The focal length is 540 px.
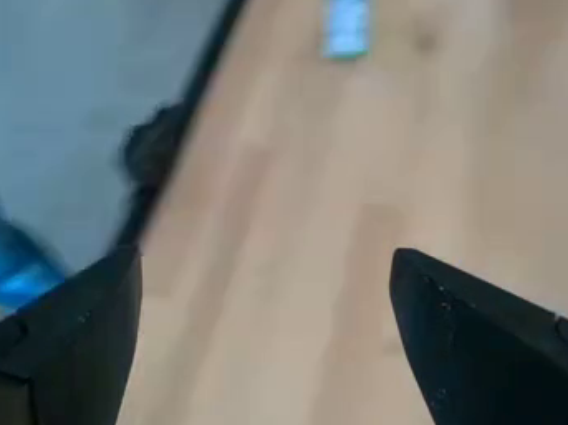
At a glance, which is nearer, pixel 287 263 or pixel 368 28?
pixel 287 263

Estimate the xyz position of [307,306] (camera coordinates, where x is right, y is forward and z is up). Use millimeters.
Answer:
(18, 465, -79)

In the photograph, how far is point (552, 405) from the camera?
68 millimetres

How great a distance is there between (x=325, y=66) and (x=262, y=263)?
0.24 m

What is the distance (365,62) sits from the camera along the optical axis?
1.958 feet

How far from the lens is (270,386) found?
1.430 feet

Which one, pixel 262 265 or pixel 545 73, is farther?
pixel 545 73

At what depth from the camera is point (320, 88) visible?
58.4 cm

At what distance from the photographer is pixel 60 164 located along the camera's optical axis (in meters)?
1.63

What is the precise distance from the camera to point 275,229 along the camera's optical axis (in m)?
0.50

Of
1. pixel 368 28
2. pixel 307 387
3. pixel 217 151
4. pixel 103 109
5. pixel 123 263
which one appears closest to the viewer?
pixel 123 263

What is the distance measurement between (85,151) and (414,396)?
145.8 cm

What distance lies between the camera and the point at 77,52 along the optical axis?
6.159 ft

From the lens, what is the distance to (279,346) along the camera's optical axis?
1.479 ft

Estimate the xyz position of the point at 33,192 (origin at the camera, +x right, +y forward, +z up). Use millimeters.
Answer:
(-773, 1582, 60)

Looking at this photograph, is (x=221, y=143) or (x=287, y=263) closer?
(x=287, y=263)

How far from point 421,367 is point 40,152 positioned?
69.75 inches

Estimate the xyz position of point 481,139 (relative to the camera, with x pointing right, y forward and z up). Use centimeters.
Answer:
(18.6, 53.3, 7.0)

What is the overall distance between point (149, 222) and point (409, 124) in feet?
0.91

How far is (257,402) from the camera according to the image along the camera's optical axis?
43.0 cm

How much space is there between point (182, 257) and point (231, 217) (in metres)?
0.06

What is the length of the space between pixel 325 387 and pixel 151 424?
0.14 m

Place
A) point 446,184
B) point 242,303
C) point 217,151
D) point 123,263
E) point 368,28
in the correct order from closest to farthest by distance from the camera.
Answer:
point 123,263 → point 242,303 → point 446,184 → point 217,151 → point 368,28
